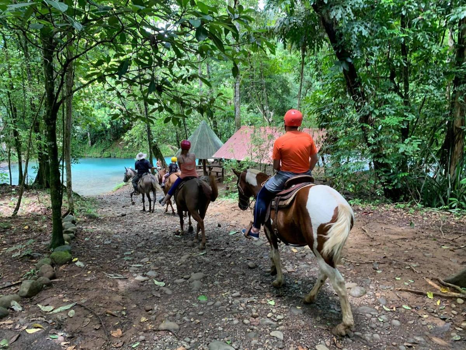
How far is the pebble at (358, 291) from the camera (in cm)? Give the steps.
Edge pixels: (349, 291), (366, 291)
Real size ≈ 22.7 cm
Size in the image = 366 - 349 = 17 px
Focal length ≈ 270 px
Distance = focal length * real size / size in the image = 270 * 22.7 / 17 = 360.5 cm
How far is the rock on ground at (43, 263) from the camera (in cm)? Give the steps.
Edge pixels: (35, 266), (51, 260)
Real size ≈ 25.4 cm
Size in the image = sqrt((51 - 35)^2 + (266 - 260)^2) = 17 px
Distance = focal length * real size / size in the image = 270 * 25.4 / 17 = 403.4 cm
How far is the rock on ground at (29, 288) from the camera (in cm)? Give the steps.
Edge pixels: (19, 287), (42, 287)
Real size ≈ 28.3 cm
Size in the image = 42 - 19 = 23 px
Distance = focal length * real size / size in the image = 270 * 28.3 / 23 = 332.2 cm
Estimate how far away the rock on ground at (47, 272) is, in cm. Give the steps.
Edge pixels: (37, 273), (55, 274)
Real size ≈ 24.6 cm
Size in the image = sqrt((55 - 37)^2 + (274 - 273)^2) = 18 px
Distance = focal length * real size / size in the image = 270 * 24.6 / 18 = 369.0 cm
